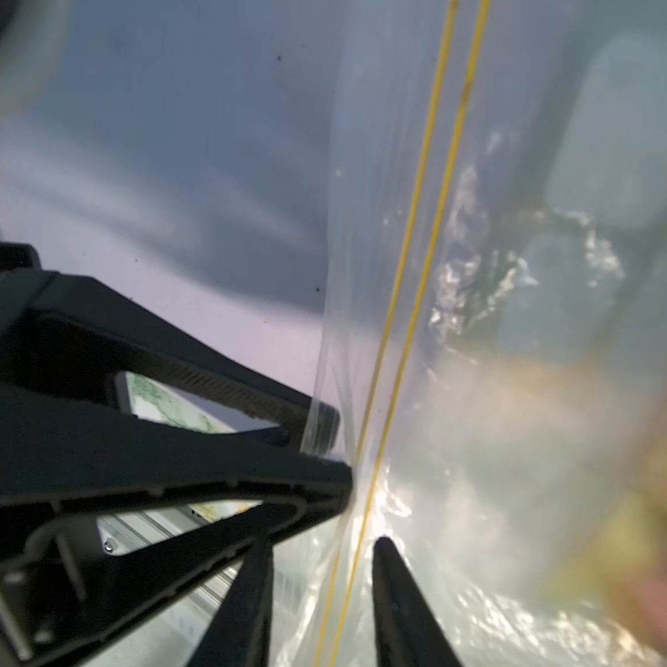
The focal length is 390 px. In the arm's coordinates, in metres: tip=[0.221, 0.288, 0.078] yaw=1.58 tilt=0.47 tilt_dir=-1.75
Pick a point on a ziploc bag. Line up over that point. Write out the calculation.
Ziploc bag: pixel (588, 208)
Where the gripper would land: (392, 416)
Gap right in the picture ≈ 0.048 m
Gap up in the picture ≈ 0.076 m
Picture right, in the arm's axes = (cos(yaw), sin(yaw)) = (cos(1.58), sin(1.58)) = (-0.009, 1.000)
Picture up, in the arm's axes = (-sin(yaw), cos(yaw)) = (-1.000, -0.009)
Move = gap right · picture right + gap up · picture up = 0.048 · (-0.009, 1.000) + 0.076 · (-1.000, -0.009) = (-0.076, 0.047) m
New position = tip + move = (0.221, 0.288) + (-0.076, 0.047) = (0.145, 0.335) m
Distance to move = √((-0.076)² + 0.047²) = 0.089 m
Lined up before the move (within 0.02 m)? 0.089 ≥ 0.02, so no
